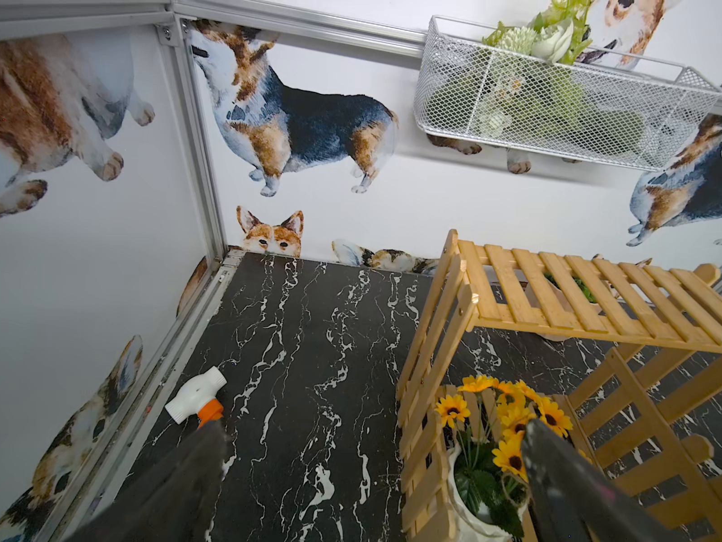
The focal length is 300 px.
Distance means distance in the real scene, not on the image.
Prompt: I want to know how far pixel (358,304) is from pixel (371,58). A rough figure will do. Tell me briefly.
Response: Around 0.41 meters.

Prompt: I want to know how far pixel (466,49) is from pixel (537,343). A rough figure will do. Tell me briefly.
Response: Around 0.51 meters.

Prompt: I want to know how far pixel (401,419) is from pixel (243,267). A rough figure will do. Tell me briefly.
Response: Around 0.43 meters.

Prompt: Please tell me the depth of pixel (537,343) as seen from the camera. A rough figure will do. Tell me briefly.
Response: That's 0.59 meters.

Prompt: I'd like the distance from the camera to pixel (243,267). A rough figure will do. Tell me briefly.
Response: Maybe 0.66 meters.

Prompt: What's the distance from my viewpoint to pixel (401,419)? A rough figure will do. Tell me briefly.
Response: Depth: 0.44 meters.

